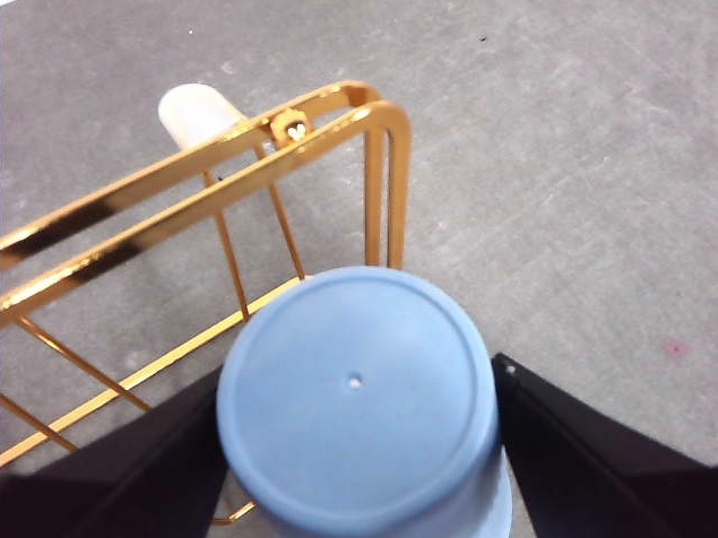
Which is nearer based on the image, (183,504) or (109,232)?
(183,504)

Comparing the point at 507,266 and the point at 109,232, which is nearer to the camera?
the point at 507,266

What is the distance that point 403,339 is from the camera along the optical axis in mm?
103

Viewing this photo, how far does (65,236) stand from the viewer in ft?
0.360

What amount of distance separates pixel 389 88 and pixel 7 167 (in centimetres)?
26.2

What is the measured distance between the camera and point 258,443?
0.305 ft

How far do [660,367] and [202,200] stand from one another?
241 mm

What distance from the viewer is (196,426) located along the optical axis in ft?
0.329

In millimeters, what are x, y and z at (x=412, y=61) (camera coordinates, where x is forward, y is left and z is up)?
(381, -39, 154)

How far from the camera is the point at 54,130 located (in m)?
0.359

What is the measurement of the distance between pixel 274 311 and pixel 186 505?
40mm

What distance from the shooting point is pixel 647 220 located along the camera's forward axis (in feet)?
0.974

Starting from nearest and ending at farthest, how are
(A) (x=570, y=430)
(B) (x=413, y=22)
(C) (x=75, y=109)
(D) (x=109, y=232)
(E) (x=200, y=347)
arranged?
(A) (x=570, y=430) < (E) (x=200, y=347) < (D) (x=109, y=232) < (C) (x=75, y=109) < (B) (x=413, y=22)

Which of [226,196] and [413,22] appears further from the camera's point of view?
[413,22]

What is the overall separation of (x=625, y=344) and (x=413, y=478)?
0.214 m

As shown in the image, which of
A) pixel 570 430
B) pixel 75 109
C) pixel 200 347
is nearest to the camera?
pixel 570 430

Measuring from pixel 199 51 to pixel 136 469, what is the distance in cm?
38.3

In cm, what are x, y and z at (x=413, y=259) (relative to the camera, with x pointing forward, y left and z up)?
(29.2, -3.1, 0.5)

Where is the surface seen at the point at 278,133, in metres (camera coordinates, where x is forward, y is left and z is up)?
(0.109, 0.017, 0.029)

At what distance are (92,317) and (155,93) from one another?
17.8cm

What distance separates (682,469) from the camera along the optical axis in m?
0.073

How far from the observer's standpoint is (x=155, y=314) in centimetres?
28.1

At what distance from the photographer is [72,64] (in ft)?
1.298
